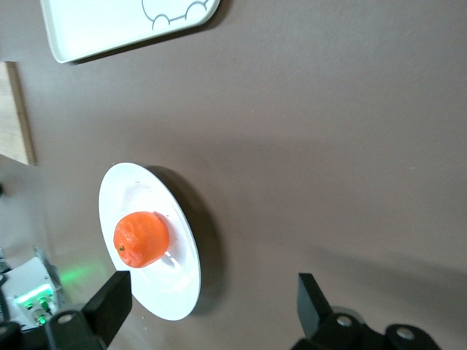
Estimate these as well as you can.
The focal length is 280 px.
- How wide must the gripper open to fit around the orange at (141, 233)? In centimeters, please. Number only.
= 6.3
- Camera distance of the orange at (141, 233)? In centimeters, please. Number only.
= 34.6
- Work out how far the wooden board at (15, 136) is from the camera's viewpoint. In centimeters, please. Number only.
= 71.2
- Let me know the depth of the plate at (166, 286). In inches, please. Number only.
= 15.8
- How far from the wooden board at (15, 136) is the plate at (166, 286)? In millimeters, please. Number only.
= 612
